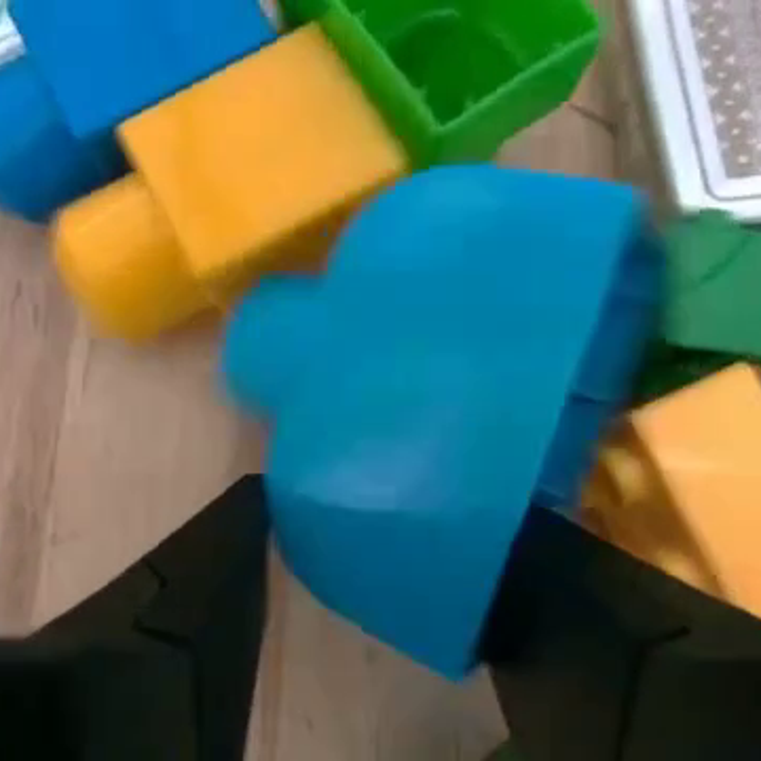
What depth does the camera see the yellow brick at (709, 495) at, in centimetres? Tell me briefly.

Close to 9.2 cm.

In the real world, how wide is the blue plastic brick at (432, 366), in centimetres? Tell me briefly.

The blue plastic brick at (432, 366): about 5.2 cm.

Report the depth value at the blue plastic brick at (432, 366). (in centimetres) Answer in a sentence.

It's roughly 7.9 cm from the lens.

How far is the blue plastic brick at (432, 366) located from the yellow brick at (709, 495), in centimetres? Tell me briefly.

roughly 4.6 cm

